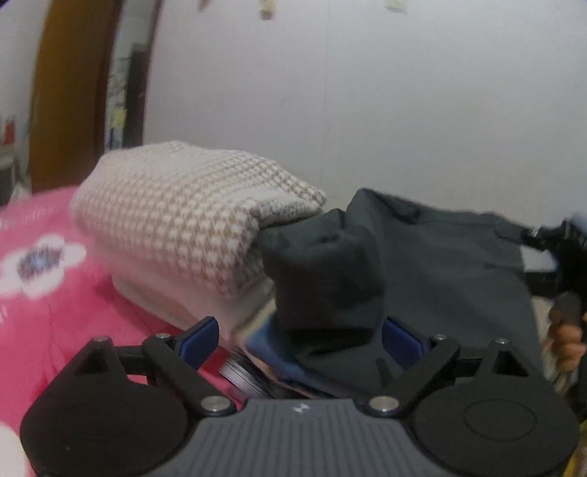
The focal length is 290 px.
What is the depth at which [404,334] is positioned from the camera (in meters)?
0.12

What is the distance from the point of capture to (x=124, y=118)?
94.17 inches

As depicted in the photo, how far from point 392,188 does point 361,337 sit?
1.06 meters

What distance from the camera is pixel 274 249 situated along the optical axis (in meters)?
0.15

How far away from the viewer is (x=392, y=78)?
3.152 feet

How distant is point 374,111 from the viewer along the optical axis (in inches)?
40.74

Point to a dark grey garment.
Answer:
[443, 260]

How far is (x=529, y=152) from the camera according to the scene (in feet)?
2.67

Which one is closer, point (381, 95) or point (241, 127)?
point (381, 95)

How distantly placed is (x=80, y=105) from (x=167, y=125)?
110.5 centimetres

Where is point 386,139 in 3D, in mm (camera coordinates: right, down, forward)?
(372, -401, 1054)

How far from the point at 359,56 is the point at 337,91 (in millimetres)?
185

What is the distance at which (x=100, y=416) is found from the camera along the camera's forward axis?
0.04 meters

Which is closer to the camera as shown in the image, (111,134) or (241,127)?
(241,127)

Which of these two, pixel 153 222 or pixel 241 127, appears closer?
pixel 153 222

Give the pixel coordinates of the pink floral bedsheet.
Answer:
(49, 298)

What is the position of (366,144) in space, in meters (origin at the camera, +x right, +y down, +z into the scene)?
(0.296, -0.389, 1.092)

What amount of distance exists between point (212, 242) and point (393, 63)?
1124mm

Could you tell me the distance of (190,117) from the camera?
1398 millimetres

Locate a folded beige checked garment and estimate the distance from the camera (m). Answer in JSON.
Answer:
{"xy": [176, 222], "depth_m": 0.200}
